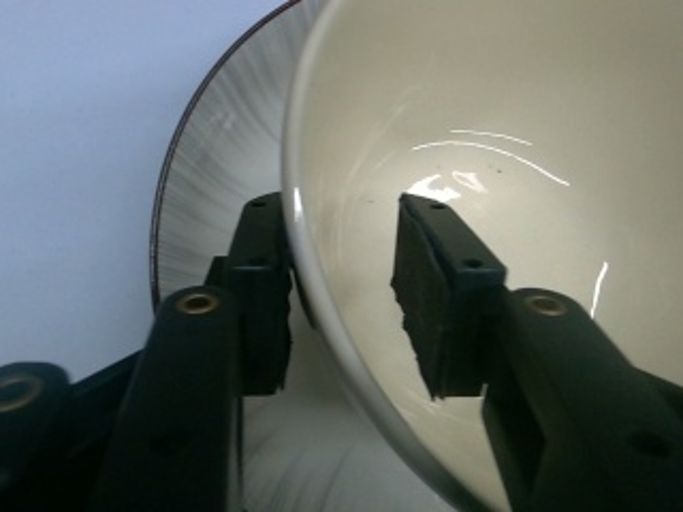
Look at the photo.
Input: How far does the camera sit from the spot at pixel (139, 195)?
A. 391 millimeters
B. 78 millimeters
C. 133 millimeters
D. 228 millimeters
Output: C
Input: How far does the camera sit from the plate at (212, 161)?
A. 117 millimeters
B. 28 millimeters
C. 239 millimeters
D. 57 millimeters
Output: A
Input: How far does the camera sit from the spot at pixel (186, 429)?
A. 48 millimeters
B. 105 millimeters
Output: A
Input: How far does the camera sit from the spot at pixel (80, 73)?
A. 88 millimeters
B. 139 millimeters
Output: B
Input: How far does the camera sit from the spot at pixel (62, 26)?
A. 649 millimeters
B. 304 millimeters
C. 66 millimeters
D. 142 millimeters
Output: D
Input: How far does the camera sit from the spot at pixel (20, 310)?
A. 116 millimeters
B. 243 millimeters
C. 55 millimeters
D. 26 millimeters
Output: A
